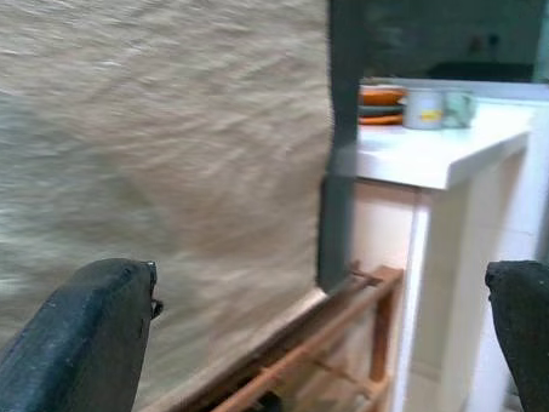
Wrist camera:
What's the depth to the cloth at (x=141, y=158)?
(A) 11.9 in (B) 7.0 in
Answer: (A)
Which is the far one, the spot at pixel (x=263, y=327) or the spot at pixel (x=226, y=13)?
(A) the spot at pixel (x=226, y=13) (B) the spot at pixel (x=263, y=327)
Answer: (B)
The spot at pixel (x=200, y=162) or the spot at pixel (x=11, y=230), which one's closer?
(A) the spot at pixel (x=200, y=162) (B) the spot at pixel (x=11, y=230)
Answer: (B)
In the actual world, the spot at pixel (x=11, y=230) is how far from the cloth at (x=141, y=158)?
(A) 2.2 in (B) 3.3 in (C) 7.5 in (D) 5.0 in
Answer: (B)
How far back from the lens is the spot at pixel (x=171, y=396)?
(A) 6.5 in (B) 13.9 in
Answer: (B)
how far is the spot at pixel (x=171, y=396) from the spot at pixel (x=226, y=13) in real life
(A) 11.0 in (B) 6.3 in
Answer: (A)
